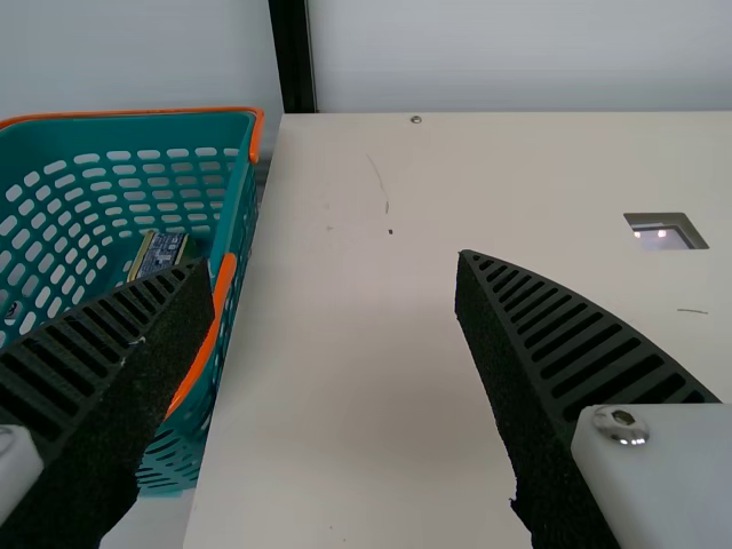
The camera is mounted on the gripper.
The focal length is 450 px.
Of the spot at (692, 280) and the spot at (199, 446), which has the smaller depth? Answer in a sentence. -> That's the spot at (199, 446).
What's the camera depth reading for the spot at (496, 291) (inches)? Answer in a sentence. -> It's about 4.4 inches away.
How far is the spot at (684, 62) from me, looking through this camera (inches)? Tell me briefly. -> Maybe 22.4 inches.
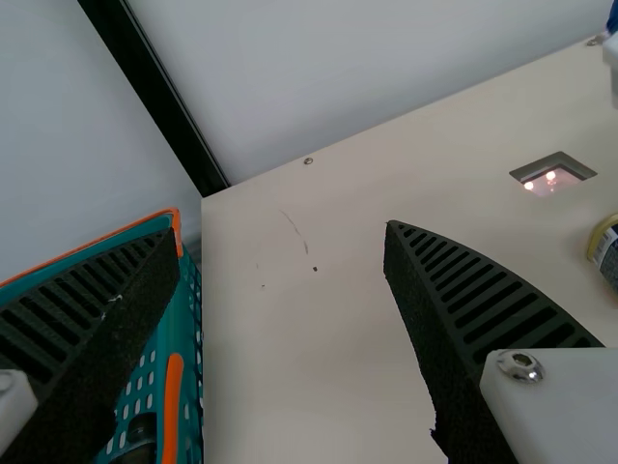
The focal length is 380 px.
Of the spot at (333, 352) and the spot at (87, 117), which has the smaller depth? Answer in a sentence. -> That's the spot at (333, 352).
What's the camera depth reading for the spot at (95, 338) (inches)? Answer in a sentence. -> It's about 3.2 inches away.
How far is the spot at (14, 72) from me, looking through this camera (inches)? Tell me briefly. -> Maybe 17.5 inches.
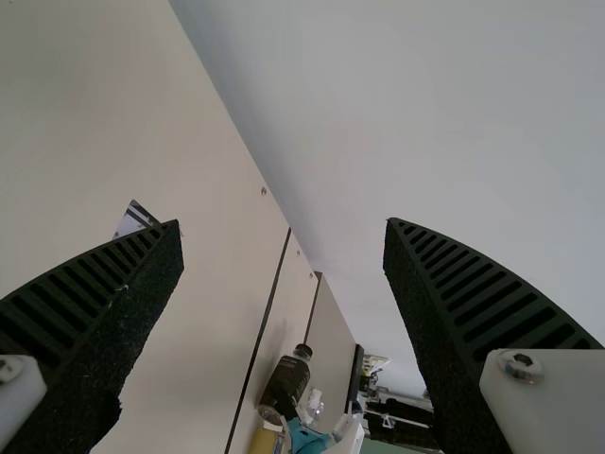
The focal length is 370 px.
Of the spot at (539, 35) and the spot at (220, 159), which has the smaller depth? Answer in a sentence. -> That's the spot at (539, 35).
What's the camera depth reading for the spot at (251, 402) (inches)? Answer in a sentence. -> It's about 28.4 inches away.
How far is the spot at (342, 80) from me, looking through this camera (inches)? Tell me briefly. -> Maybe 19.6 inches.
